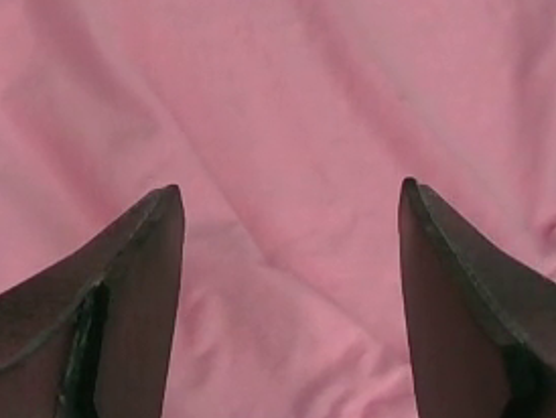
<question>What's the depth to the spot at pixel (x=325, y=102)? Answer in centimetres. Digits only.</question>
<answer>40.2</answer>
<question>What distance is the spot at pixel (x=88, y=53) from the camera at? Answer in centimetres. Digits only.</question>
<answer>37.1</answer>
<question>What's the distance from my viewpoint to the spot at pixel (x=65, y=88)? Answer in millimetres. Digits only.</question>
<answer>364</answer>
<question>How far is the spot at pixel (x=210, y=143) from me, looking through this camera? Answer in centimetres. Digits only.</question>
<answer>38.0</answer>
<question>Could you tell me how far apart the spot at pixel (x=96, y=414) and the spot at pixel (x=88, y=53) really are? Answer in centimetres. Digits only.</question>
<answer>30.5</answer>
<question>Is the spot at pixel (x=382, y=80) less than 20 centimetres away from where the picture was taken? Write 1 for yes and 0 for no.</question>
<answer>0</answer>
